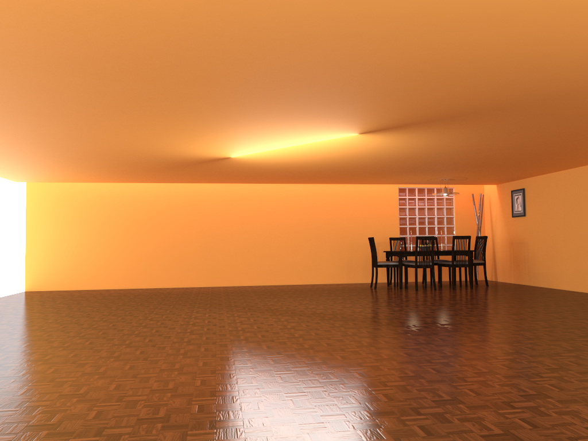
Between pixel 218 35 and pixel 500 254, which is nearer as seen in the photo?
pixel 218 35

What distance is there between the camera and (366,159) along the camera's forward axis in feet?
20.1

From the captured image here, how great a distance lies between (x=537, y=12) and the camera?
226 centimetres

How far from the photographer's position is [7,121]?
4074 millimetres

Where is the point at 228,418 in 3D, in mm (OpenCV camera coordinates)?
(-264, 803, 2060)

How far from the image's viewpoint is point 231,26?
7.73 feet

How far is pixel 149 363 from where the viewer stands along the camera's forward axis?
305 cm

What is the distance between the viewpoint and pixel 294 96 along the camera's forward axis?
3.49 m

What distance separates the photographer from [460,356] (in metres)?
3.14

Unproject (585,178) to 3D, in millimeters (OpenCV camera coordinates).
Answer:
(3940, -571, 6885)

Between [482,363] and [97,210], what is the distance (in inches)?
278

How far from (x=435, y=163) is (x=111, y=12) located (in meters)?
5.03

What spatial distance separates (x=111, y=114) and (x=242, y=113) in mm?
1003

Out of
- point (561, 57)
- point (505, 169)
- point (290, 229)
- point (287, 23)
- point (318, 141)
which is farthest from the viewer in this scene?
point (290, 229)

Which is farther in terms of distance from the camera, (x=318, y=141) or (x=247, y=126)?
(x=318, y=141)

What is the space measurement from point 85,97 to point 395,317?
3.24 metres

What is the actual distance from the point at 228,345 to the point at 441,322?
197 cm

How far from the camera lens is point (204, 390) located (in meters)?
2.47

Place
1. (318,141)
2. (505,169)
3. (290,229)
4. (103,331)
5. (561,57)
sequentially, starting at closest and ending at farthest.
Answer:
(561,57) → (103,331) → (318,141) → (505,169) → (290,229)

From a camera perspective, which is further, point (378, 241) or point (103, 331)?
point (378, 241)

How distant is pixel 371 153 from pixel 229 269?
3.91 metres

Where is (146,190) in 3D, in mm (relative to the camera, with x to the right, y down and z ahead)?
(-2486, -497, 8562)

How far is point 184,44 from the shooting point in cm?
256
